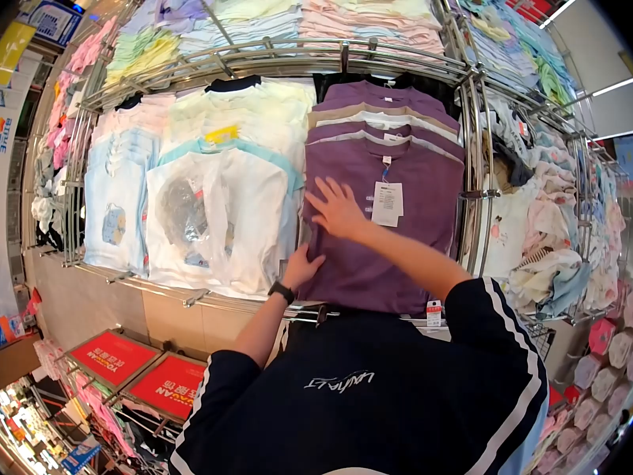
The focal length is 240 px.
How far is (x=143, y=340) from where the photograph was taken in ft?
5.364

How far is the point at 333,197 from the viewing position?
1.813 ft

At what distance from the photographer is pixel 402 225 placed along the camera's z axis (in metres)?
0.635

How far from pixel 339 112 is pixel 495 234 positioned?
616 mm

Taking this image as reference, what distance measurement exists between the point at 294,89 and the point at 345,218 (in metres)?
0.456

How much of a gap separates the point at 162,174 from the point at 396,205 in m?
0.718

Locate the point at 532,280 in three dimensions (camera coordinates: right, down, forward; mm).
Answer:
(738, 141, 569)

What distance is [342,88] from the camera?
2.021ft

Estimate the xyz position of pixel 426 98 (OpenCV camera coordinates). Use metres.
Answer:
(0.334, -0.416, 0.588)

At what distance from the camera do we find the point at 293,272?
0.572 meters

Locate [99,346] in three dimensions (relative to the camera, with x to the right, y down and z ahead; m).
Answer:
(-1.754, 0.884, 1.218)

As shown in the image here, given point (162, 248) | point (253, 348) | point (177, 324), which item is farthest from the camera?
point (177, 324)

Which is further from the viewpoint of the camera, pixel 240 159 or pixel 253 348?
pixel 240 159

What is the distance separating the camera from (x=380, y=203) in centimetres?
63.9

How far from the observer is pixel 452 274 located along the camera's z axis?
36.8 centimetres

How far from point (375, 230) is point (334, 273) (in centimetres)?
23.4

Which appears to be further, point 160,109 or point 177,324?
point 177,324

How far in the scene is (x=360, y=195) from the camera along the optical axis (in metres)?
0.640

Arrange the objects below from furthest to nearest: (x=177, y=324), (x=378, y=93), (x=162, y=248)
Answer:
(x=177, y=324) → (x=162, y=248) → (x=378, y=93)

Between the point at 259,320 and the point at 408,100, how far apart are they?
71.6 centimetres

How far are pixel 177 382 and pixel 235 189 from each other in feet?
4.510

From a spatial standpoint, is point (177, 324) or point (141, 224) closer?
point (141, 224)

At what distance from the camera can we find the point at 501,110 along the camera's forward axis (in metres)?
0.509
